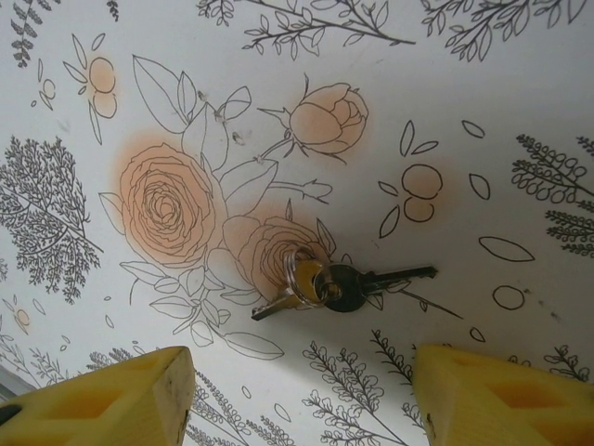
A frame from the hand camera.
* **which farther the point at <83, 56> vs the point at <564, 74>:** the point at <83, 56>
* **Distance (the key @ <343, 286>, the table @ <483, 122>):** 5.0 cm
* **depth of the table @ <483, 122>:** 7.4 cm
